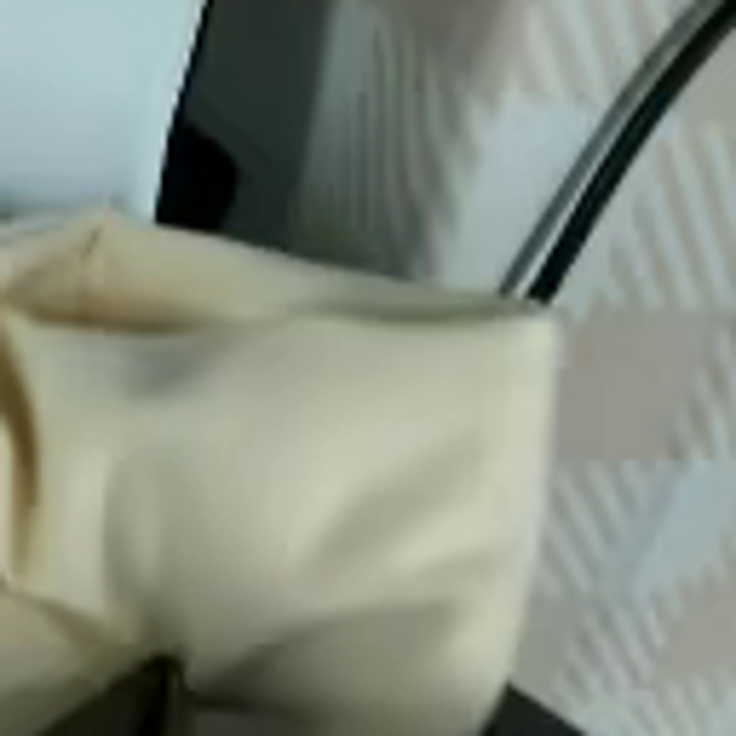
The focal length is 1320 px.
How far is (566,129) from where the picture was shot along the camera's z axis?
25.9 centimetres

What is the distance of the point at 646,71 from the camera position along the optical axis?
263 mm

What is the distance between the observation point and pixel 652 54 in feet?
0.86

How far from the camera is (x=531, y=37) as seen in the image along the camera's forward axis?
244 millimetres

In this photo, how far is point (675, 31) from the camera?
26.2 cm

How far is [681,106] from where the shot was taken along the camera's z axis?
273 mm
